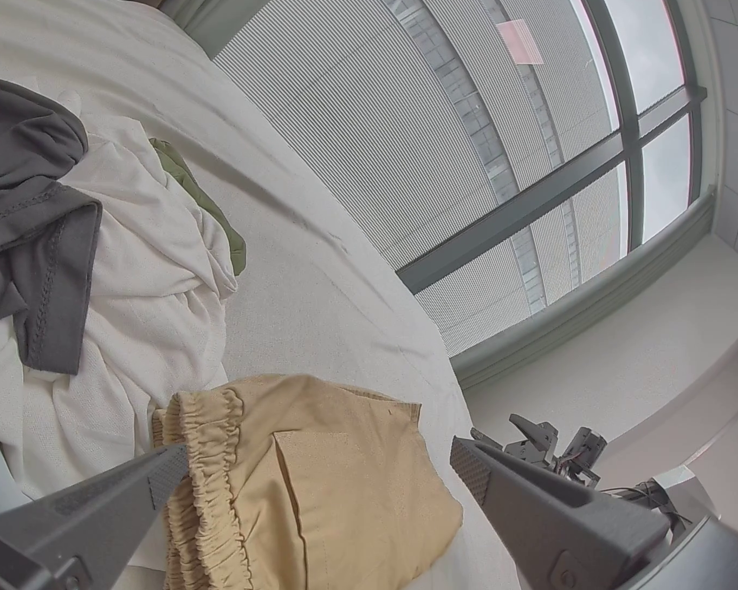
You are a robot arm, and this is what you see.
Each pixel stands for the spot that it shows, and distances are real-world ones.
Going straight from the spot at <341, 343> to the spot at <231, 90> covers 80 cm.
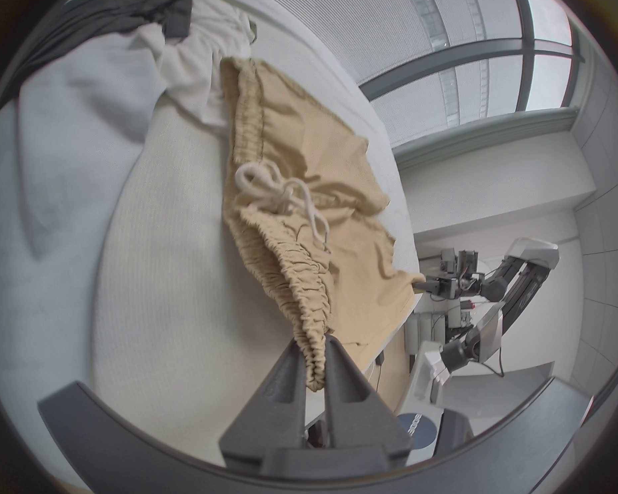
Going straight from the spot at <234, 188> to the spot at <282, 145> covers 7 cm.
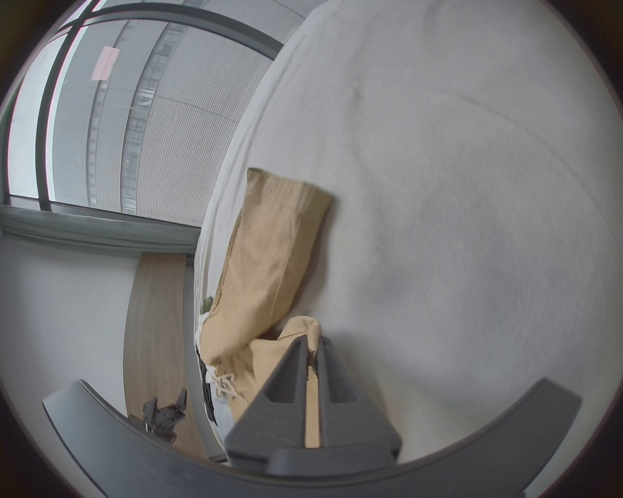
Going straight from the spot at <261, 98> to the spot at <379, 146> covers 60 cm.
